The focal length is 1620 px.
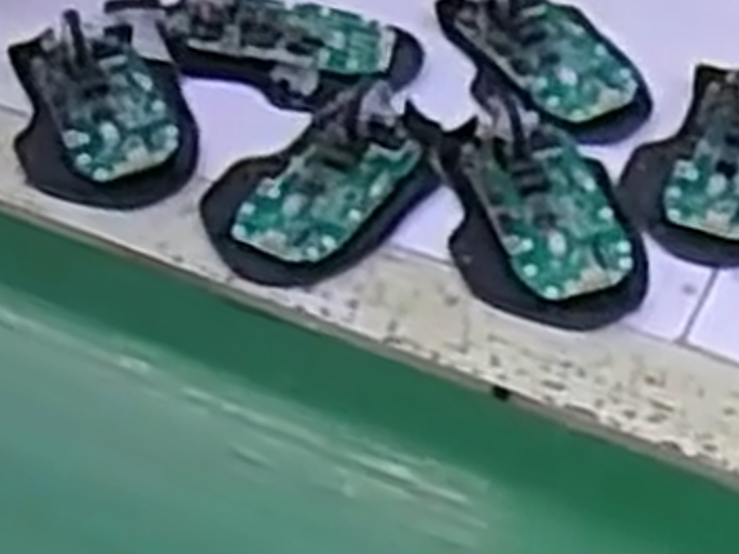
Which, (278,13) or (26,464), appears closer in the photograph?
(26,464)

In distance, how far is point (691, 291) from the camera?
0.63 meters

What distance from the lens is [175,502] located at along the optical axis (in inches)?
21.12

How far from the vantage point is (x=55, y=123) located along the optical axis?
26.83 inches

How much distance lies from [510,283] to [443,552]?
0.13 m

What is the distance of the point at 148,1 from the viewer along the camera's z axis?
74.3 centimetres

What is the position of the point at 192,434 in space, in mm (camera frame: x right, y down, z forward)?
(-61, 54, 557)

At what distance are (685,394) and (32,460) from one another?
0.23m

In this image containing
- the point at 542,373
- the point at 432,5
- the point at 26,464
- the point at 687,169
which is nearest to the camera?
the point at 26,464

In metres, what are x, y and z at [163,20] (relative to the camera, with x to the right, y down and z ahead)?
(-0.094, -0.117, 0.731)

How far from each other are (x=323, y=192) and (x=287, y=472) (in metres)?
0.14

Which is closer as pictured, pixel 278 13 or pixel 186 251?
pixel 186 251

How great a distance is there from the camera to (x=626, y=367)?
59.7 cm

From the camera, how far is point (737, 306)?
0.62m

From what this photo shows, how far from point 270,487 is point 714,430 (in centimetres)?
15.8

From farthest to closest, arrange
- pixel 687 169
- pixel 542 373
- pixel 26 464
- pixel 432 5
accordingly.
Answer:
pixel 432 5 → pixel 687 169 → pixel 542 373 → pixel 26 464

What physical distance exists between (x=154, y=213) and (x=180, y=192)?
1.6cm

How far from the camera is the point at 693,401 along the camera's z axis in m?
0.59

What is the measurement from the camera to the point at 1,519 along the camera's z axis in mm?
526

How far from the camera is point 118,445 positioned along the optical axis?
1.802ft

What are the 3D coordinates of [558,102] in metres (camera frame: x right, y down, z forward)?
(0.082, -0.076, 0.698)
